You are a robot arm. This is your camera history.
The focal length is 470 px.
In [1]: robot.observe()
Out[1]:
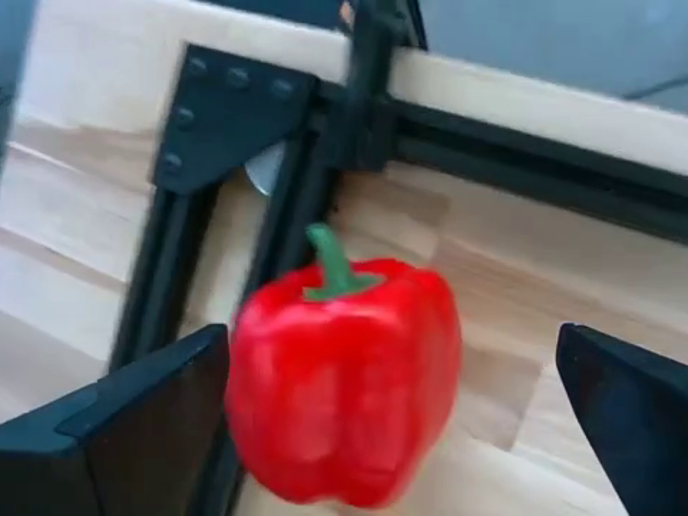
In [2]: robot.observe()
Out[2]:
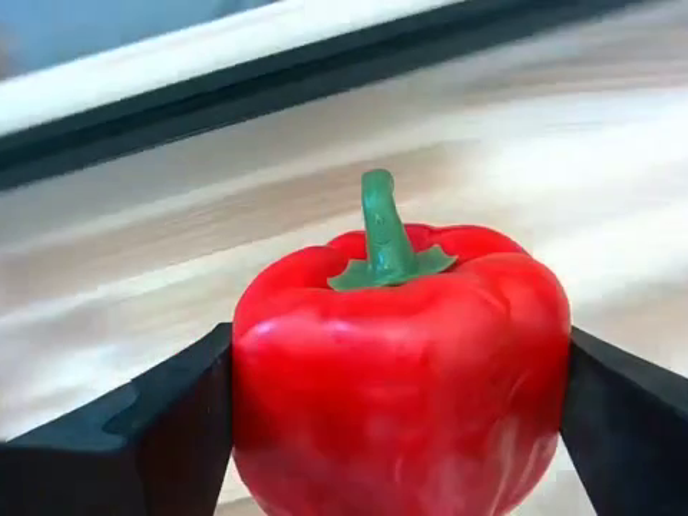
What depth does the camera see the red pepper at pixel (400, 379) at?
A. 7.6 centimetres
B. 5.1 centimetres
A
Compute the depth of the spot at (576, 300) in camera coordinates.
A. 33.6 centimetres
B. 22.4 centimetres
B
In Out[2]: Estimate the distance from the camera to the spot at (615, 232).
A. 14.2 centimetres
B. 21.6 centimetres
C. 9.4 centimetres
B
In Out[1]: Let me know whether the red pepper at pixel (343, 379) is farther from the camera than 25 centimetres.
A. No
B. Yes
A
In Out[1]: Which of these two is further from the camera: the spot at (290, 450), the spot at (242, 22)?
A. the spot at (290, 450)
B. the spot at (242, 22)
B
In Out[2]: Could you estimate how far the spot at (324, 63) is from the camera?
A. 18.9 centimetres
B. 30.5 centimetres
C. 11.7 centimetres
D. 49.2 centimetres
A
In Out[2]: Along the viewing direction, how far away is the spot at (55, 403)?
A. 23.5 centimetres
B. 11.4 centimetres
A
